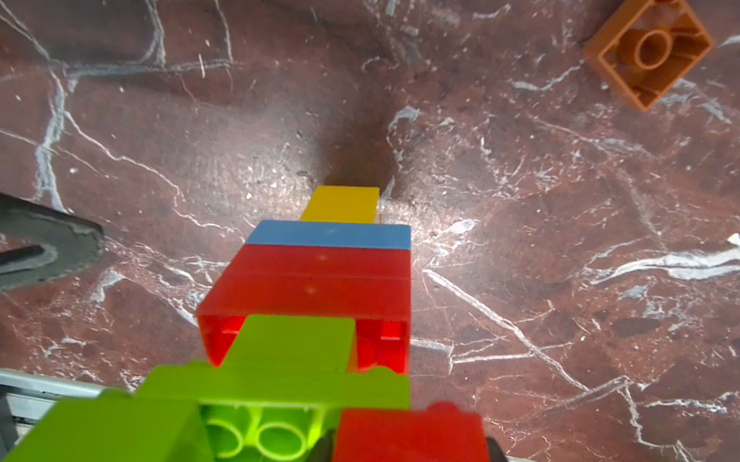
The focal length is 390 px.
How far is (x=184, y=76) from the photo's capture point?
18.9cm

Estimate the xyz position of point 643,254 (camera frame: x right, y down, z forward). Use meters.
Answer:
(0.154, 0.012, 0.205)

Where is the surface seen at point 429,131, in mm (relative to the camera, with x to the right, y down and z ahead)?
(30, -45, 188)

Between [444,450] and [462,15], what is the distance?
0.16m

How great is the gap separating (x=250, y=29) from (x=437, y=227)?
12.5 centimetres

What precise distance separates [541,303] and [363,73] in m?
0.16

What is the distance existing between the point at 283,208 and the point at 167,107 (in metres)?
0.07

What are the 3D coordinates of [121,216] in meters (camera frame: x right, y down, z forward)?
(-0.134, -0.007, 0.225)

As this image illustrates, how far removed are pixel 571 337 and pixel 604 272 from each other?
0.152 ft

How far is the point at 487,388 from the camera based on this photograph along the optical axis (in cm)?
25.9

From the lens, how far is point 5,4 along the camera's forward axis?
7.23 inches

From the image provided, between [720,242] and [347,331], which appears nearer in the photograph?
[347,331]

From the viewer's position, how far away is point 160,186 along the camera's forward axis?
21.5 centimetres

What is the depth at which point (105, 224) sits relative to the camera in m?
0.23

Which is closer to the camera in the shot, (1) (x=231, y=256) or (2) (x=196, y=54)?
(2) (x=196, y=54)

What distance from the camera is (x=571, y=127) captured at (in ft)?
0.59

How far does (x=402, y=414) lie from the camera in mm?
86

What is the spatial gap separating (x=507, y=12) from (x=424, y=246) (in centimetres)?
11.3

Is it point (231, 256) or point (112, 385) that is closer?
point (231, 256)

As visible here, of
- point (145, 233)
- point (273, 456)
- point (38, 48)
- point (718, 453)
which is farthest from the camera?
point (718, 453)

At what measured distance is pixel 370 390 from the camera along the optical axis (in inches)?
3.63

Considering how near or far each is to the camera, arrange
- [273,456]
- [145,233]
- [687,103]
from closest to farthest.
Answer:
1. [273,456]
2. [687,103]
3. [145,233]

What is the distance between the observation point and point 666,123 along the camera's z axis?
0.17 m
